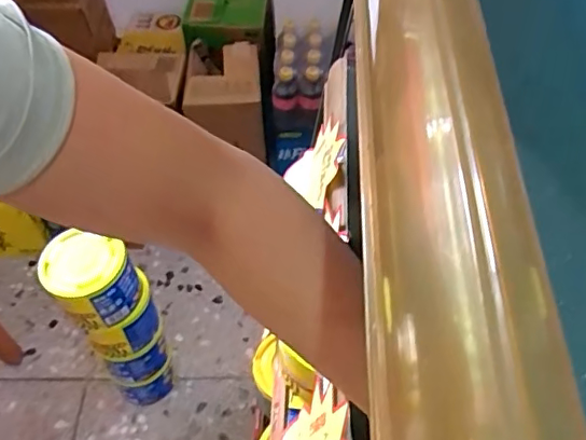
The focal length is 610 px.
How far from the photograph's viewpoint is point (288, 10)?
4.946ft

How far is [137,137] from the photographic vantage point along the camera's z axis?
30.0 cm

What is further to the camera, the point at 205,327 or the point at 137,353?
the point at 205,327

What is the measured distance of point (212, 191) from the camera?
1.061 feet

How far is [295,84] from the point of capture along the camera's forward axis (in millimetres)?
1340

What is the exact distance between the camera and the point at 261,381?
980 mm

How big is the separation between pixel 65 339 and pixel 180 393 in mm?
297

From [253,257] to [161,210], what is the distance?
2.28 inches

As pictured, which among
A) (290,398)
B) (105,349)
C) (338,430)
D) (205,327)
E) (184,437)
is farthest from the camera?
(205,327)

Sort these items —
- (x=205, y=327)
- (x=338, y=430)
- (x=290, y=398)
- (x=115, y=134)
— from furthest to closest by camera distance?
(x=205, y=327), (x=290, y=398), (x=338, y=430), (x=115, y=134)

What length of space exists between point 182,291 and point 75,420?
1.158 ft

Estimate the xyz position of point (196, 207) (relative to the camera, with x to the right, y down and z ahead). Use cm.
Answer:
(-5.0, -0.6, 31.8)

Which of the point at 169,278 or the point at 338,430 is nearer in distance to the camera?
the point at 338,430

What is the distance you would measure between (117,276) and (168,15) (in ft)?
3.109

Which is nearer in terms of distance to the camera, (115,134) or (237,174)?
(115,134)

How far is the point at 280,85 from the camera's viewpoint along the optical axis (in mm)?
1334

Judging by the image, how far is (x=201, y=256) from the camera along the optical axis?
33.5cm

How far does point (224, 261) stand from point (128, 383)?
964mm

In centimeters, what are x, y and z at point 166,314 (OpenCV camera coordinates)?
(-28.9, 21.5, 139.8)

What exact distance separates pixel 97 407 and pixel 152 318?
31.5 cm

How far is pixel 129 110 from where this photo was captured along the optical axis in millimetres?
298

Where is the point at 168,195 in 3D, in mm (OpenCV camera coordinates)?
(-63, -12, 309)

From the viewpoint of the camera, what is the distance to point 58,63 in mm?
267
